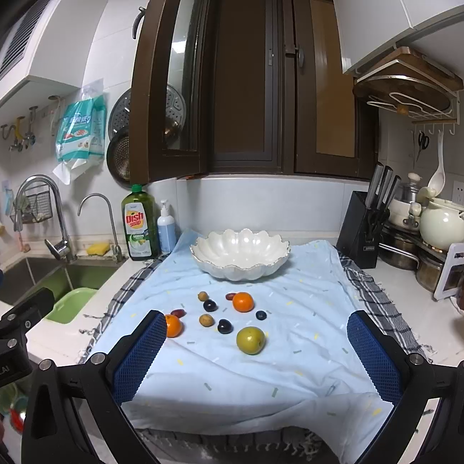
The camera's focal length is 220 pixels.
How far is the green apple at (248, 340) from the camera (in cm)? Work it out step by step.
Actual span ~ 4.7 cm
Endpoints: (236, 340), (265, 340)
Span in pixels = 265 - 236 = 29 px
Depth = focal length * actual span / span in pixels = 220 * 4.7 / 29 = 35.7 cm
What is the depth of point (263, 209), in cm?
74.8
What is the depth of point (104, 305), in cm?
42.7
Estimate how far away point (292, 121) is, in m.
0.696
